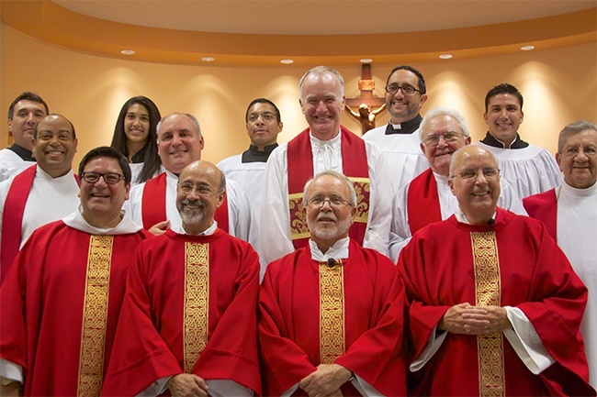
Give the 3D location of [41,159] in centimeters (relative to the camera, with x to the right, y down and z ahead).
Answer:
(-164, -25, 435)

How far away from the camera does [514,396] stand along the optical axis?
3.53 metres

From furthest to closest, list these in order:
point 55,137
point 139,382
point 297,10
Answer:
point 297,10, point 55,137, point 139,382

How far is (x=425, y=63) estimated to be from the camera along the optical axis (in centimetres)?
1047

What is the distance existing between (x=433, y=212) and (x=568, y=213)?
0.81m

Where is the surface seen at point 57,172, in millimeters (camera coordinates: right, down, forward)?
(-1564, -167, 4402)

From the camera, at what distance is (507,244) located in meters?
3.70

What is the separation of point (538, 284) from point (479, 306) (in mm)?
370

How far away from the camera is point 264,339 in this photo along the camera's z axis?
3.56m

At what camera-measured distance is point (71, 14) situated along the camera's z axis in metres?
9.08

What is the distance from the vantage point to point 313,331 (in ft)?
11.7

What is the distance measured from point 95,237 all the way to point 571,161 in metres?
2.83

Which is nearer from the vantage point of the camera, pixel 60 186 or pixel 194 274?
pixel 194 274

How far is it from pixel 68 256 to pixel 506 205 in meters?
2.68

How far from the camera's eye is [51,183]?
4402mm

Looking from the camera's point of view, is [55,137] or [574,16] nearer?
[55,137]

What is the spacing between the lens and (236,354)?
350 centimetres

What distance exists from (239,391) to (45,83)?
278 inches

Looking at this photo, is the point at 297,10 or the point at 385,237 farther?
the point at 297,10

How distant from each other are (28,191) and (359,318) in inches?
89.7

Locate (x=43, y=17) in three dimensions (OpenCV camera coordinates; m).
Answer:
(-3.18, -2.26, 8.48)

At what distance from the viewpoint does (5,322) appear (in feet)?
11.7

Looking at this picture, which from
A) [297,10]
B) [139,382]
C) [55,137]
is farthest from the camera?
[297,10]
